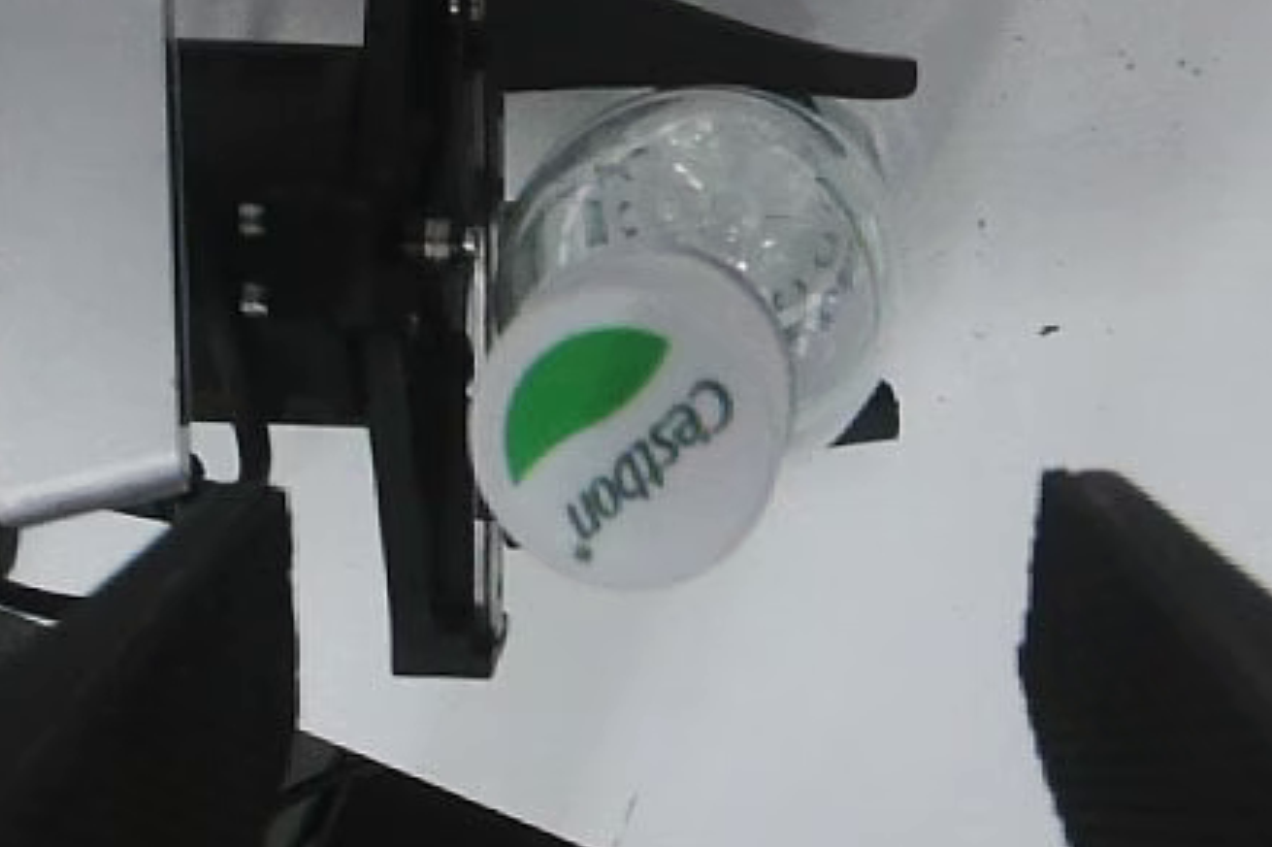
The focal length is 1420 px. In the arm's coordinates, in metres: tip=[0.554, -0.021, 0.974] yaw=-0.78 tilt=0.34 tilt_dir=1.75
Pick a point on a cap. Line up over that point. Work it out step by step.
Cap: at (630, 417)
Spot straight below the gripper: (712, 511)
Offset right in the image ≈ -0.008 m
Offset up in the image ≈ 0.009 m
Image right, in the arm's axes = (cos(yaw), sin(yaw)) = (cos(-0.78), sin(-0.78)) = (0.711, -0.703)
Image up, in the arm's axes = (-sin(yaw), cos(yaw)) = (0.703, 0.711)
Move = offset right × image right + offset up × image up = -0.008 × (0.711, -0.703) + 0.009 × (0.703, 0.711) = (0.001, 0.012) m
Goal = tip + move = (0.554, -0.021) + (0.001, 0.012) = (0.555, -0.009) m
Length of the move = √(0.001² + 0.012²) = 0.012 m
Lined up before the move (within 0.02 m)? 0.012 < 0.02, so yes
